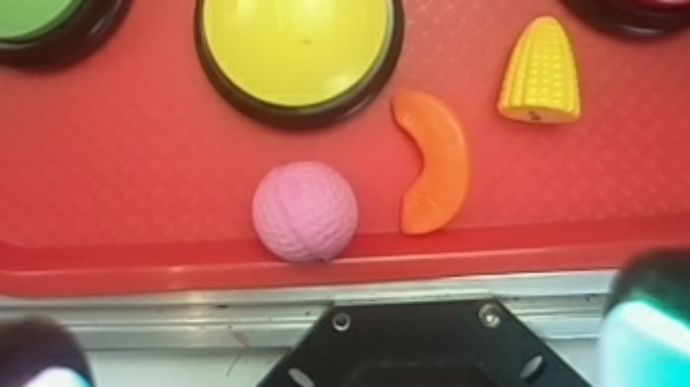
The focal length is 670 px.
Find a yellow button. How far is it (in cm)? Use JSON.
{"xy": [296, 15], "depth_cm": 26.1}
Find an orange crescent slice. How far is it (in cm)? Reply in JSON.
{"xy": [434, 161], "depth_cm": 27.6}
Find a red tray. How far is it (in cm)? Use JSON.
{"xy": [147, 212], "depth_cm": 28.8}
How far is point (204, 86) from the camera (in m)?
0.29
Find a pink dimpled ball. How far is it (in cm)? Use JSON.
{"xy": [304, 212], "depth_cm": 25.8}
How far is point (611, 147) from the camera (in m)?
0.29
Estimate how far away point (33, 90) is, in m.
0.29
